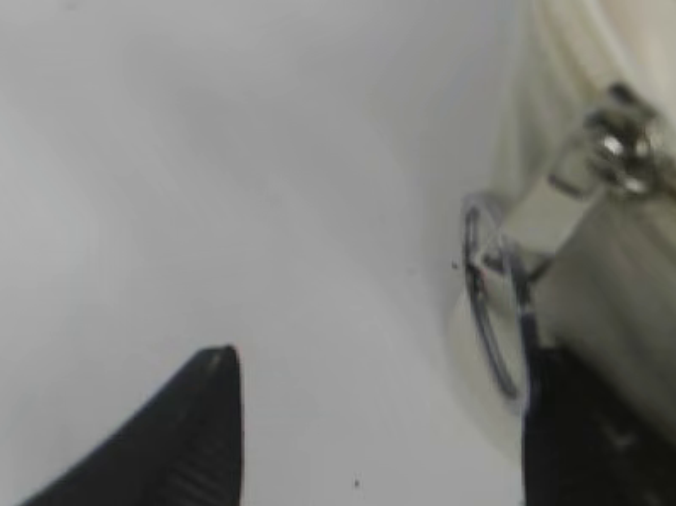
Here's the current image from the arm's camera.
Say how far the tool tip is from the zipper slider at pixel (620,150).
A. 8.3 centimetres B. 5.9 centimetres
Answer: B
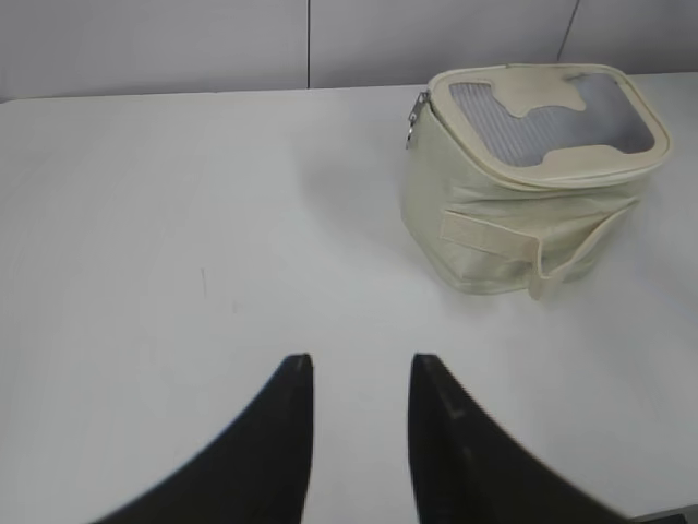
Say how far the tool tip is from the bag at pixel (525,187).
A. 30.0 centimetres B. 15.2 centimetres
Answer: A
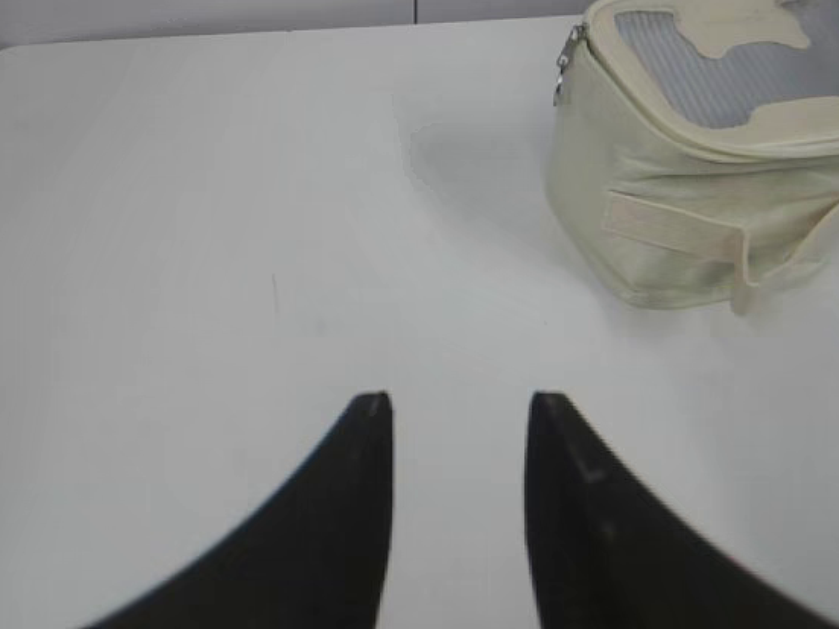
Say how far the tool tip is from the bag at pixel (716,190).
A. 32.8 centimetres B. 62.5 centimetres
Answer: A
